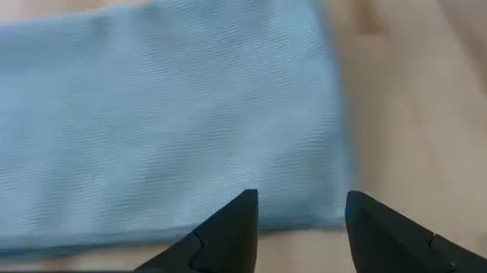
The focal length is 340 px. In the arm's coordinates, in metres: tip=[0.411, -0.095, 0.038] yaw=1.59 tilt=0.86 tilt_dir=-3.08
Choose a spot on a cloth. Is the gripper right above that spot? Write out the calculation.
Cloth: pixel (130, 110)
Going straight down, the gripper lands at: (306, 242)
Offset right in the image ≈ -0.093 m
Offset up in the image ≈ 0.071 m
Image right, in the arm's axes = (cos(yaw), sin(yaw)) = (cos(1.59), sin(1.59)) = (-0.019, 1.000)
Image up, in the arm's axes = (-sin(yaw), cos(yaw)) = (-1.000, -0.019)
Move = offset right × image right + offset up × image up = -0.093 × (-0.019, 1.000) + 0.071 × (-1.000, -0.019) = (-0.069, -0.094) m
Target = tip + move = (0.411, -0.095) + (-0.069, -0.094) = (0.342, -0.189) m
Length of the move = √((-0.069)² + (-0.094)²) = 0.117 m
Lined up (within 0.02 m)? 0.117 ≥ 0.02, so no
